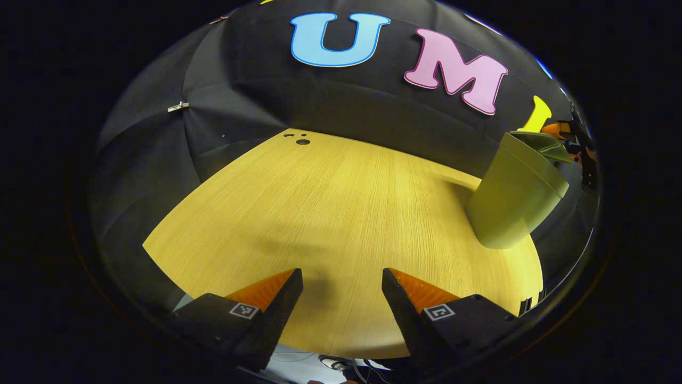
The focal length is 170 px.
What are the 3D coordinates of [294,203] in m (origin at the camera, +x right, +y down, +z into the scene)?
(-0.096, 0.017, 0.343)

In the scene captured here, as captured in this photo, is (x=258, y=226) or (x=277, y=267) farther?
(x=258, y=226)

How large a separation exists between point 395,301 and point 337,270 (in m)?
0.146

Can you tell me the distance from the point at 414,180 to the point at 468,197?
0.753ft

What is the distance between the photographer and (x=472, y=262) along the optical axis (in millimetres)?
270

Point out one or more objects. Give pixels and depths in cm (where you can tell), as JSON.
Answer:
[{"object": "metal clip", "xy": [178, 106]}, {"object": "pale green garbage bin", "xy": [514, 200]}, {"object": "wooden table", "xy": [319, 213], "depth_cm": 33.2}]

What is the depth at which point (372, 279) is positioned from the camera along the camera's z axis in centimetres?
23.3

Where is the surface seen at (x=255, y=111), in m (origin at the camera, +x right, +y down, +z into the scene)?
(-0.353, -0.395, 0.559)

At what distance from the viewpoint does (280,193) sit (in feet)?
1.173

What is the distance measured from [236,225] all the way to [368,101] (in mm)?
569

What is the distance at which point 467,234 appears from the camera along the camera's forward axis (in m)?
0.341

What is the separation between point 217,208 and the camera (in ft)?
0.932

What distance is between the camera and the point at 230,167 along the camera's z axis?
0.406 m

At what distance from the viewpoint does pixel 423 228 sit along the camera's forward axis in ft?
1.136

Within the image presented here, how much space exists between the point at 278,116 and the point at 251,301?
0.725m

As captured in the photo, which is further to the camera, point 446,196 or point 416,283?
point 446,196

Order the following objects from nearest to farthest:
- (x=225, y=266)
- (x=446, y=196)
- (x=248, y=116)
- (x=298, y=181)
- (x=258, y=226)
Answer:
1. (x=225, y=266)
2. (x=258, y=226)
3. (x=298, y=181)
4. (x=446, y=196)
5. (x=248, y=116)

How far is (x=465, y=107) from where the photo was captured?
0.394 m
